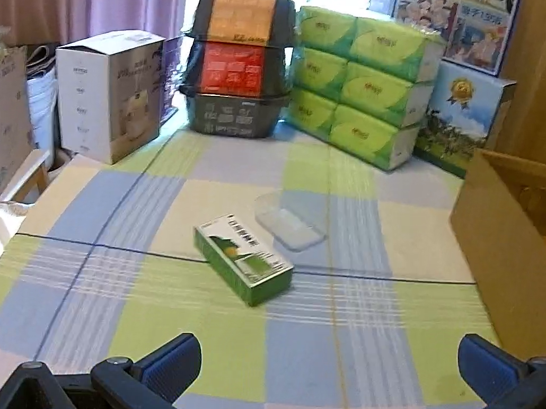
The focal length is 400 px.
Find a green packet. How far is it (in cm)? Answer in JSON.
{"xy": [371, 139], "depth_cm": 66.7}
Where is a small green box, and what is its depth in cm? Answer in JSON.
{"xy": [257, 273], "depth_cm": 39.2}
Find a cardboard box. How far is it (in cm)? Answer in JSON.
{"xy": [501, 209], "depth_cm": 43.6}
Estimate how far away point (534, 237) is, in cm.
36.2
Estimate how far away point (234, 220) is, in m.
0.449
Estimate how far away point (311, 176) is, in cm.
62.4
